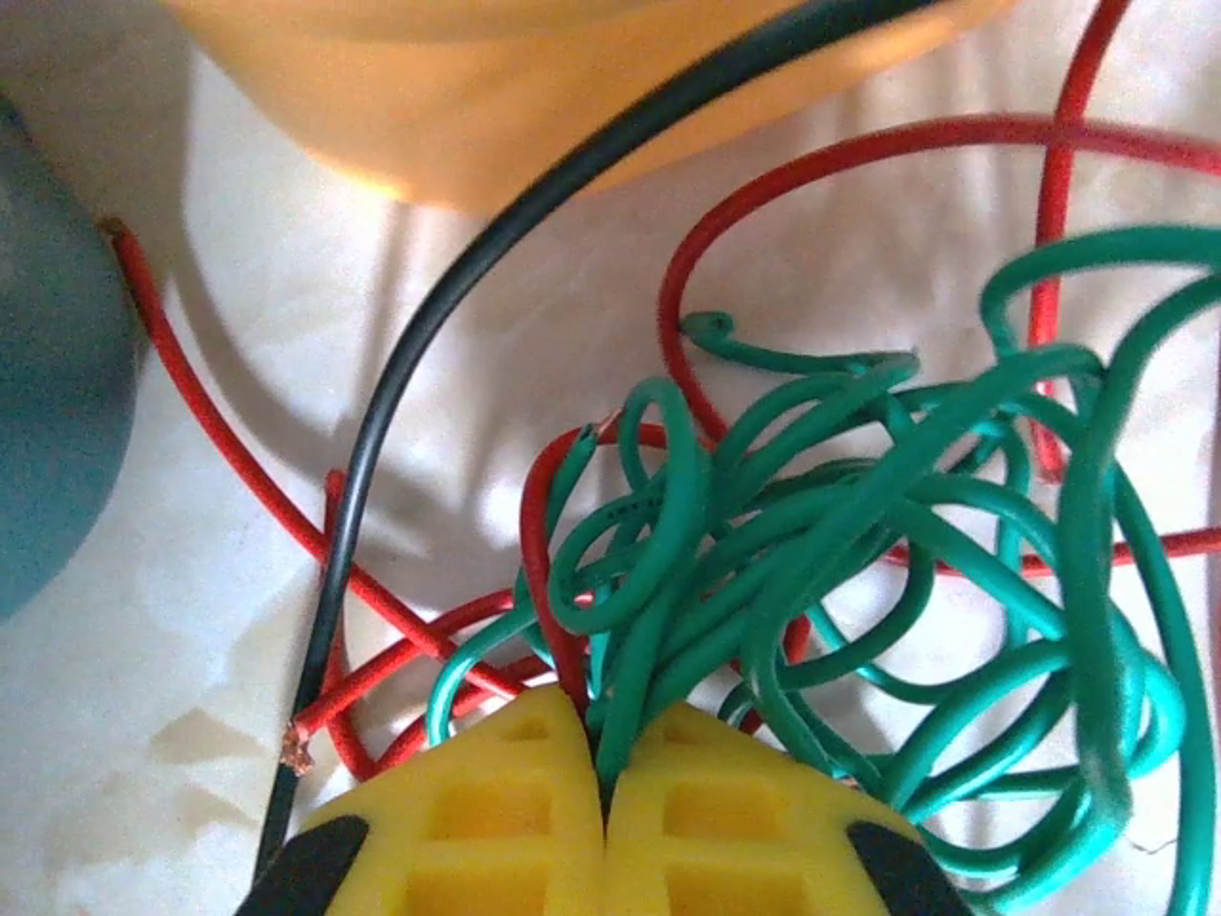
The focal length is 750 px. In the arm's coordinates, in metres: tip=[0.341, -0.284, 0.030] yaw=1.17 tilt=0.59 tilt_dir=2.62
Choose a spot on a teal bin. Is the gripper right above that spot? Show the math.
Teal bin: at (65, 315)
Going straight down, the gripper lands at: (595, 712)
Gap right in the image ≈ -0.062 m
Gap up in the image ≈ 0.050 m
Image right, in the arm's axes = (cos(yaw), sin(yaw)) = (cos(1.17), sin(1.17)) = (0.390, 0.921)
Image up, in the arm's axes = (-sin(yaw), cos(yaw)) = (-0.921, 0.390)
Move = gap right × image right + gap up × image up = -0.062 × (0.390, 0.921) + 0.050 × (-0.921, 0.390) = (-0.070, -0.038) m
Goal = tip + move = (0.341, -0.284) + (-0.070, -0.038) = (0.271, -0.322) m
Distance to move = √((-0.070)² + (-0.038)²) = 0.080 m
Lined up (within 0.02 m)? 0.080 ≥ 0.02, so no
